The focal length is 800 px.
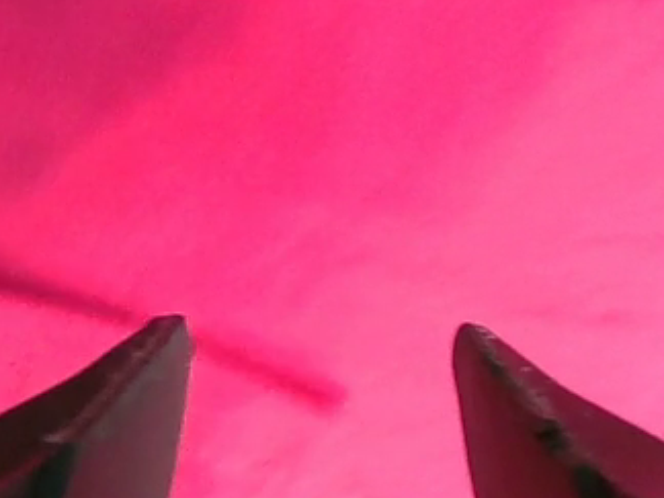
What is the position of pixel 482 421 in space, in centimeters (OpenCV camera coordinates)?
(2.4, 2.7, 12.6)

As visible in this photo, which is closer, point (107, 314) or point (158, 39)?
point (158, 39)

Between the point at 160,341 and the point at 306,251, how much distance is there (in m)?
0.076

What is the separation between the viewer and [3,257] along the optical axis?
0.165 metres

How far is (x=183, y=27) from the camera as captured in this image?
0.518 feet

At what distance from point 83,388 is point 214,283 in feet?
0.288

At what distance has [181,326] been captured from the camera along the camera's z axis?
0.147 m

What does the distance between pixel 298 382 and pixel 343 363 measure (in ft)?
0.047

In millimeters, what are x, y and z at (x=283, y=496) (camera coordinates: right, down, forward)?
(-15, 75, 243)

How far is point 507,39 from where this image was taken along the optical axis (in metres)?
0.197

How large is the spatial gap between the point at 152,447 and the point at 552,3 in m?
0.145

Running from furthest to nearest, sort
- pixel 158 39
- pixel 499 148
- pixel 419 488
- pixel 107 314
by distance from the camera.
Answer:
pixel 419 488, pixel 499 148, pixel 107 314, pixel 158 39

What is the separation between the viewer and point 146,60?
6.22 inches

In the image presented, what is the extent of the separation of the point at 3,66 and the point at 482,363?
0.101 m

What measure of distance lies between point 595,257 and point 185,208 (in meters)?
0.141

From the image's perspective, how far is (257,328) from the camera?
8.08 inches

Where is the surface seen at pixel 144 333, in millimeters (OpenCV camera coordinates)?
(-31, 14, 134)

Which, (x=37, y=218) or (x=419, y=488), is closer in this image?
(x=37, y=218)

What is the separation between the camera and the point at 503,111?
20.9 centimetres

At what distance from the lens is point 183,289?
19.0 centimetres

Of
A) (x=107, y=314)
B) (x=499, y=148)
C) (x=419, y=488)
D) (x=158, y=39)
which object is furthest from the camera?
(x=419, y=488)

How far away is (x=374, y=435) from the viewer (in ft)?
0.813

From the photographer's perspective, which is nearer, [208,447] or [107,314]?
[107,314]
